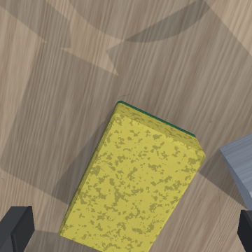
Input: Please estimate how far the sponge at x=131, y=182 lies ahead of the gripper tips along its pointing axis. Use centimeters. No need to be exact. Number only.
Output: 4
